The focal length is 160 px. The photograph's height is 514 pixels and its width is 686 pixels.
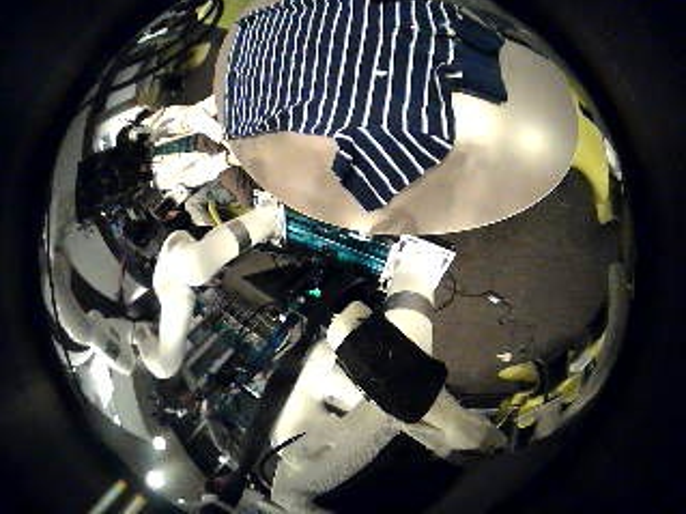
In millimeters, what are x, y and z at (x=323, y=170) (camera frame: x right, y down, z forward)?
(-37, -167, 290)

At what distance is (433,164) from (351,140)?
13.2 cm

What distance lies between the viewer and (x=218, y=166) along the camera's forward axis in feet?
2.070

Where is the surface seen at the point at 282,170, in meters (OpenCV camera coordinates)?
(-0.135, -0.194, 0.326)

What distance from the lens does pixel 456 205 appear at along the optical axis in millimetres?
224

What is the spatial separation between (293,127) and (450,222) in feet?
1.116

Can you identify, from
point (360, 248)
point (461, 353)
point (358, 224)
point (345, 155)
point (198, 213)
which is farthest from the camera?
point (461, 353)

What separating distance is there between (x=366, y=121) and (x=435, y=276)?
34.7 cm

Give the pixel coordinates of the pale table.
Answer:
(504, 160)

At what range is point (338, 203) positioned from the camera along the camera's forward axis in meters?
0.315

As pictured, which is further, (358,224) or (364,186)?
(358,224)

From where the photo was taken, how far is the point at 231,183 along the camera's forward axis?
2.252 feet

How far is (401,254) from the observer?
1.216ft

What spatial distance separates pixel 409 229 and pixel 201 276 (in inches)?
17.38

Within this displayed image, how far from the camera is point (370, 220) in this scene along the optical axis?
30.6cm

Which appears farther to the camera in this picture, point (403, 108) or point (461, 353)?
point (461, 353)

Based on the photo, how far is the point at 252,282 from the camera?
393 millimetres

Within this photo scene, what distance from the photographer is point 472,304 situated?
1.087 meters
